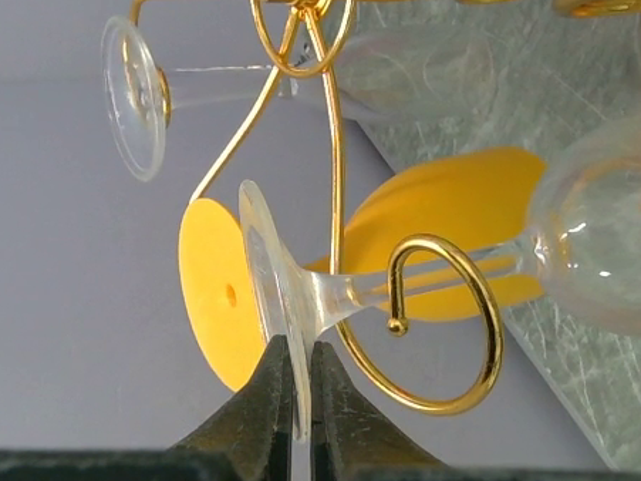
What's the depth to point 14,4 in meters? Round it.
0.53
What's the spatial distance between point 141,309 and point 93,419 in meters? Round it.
0.10
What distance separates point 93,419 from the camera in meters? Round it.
0.38
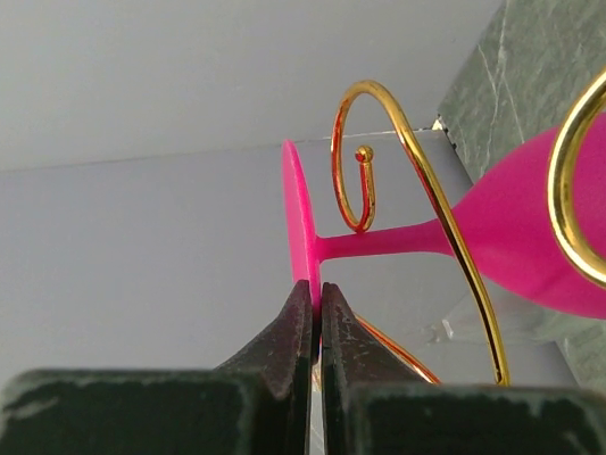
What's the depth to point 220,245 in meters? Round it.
0.51
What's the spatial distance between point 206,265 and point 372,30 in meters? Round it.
0.32
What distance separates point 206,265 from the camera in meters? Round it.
0.50
